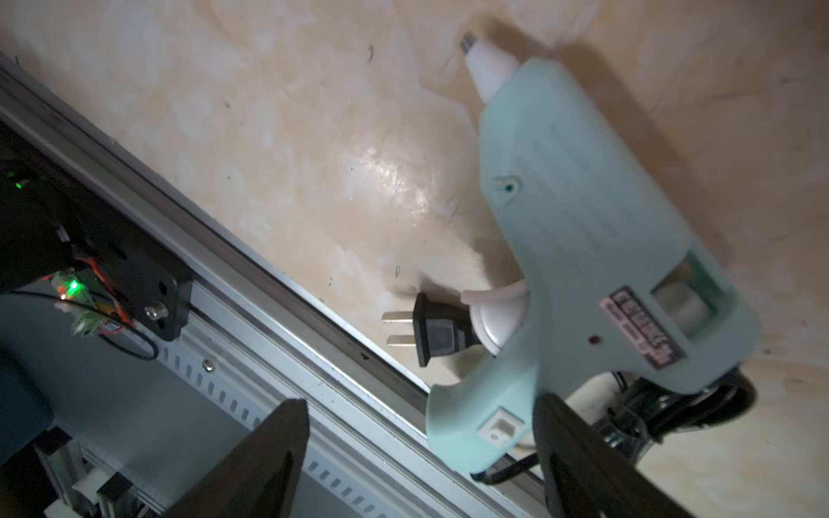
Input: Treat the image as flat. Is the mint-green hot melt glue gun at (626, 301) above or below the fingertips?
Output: above
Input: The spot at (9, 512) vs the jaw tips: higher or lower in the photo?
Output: lower
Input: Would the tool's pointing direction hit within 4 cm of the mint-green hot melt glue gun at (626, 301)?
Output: no
